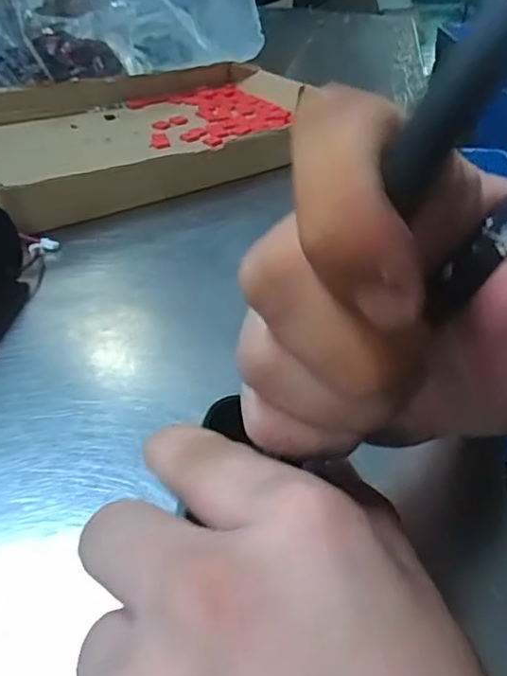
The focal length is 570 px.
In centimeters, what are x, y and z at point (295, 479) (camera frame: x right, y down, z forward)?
(1.0, 3.1, 12.7)

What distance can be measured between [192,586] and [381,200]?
7.8 cm

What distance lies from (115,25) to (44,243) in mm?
447

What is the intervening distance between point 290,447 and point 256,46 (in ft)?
2.288

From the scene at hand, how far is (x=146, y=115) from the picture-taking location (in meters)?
0.576

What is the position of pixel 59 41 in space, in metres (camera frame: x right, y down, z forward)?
(-0.203, -0.317, 0.640)

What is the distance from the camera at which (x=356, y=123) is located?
0.340ft

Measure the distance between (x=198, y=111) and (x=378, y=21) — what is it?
0.730 metres

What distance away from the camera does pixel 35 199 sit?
37.9 centimetres

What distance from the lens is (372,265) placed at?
10.0 cm

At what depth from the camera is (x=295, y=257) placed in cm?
11.1

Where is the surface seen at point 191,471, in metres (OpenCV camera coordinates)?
(-0.015, 0.035, 0.151)

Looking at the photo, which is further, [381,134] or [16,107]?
[16,107]

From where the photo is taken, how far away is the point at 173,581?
110mm

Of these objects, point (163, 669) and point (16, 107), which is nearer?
point (163, 669)

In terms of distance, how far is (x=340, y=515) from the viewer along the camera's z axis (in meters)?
0.116

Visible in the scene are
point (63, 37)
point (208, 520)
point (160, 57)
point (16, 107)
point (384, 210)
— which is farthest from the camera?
point (160, 57)

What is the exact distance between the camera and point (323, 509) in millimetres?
117

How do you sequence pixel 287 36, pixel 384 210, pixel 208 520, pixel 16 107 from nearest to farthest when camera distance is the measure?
pixel 384 210
pixel 208 520
pixel 16 107
pixel 287 36

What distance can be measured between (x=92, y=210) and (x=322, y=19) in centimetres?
88.0

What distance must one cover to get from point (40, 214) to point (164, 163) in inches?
3.47

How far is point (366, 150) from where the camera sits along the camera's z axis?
10.1 centimetres
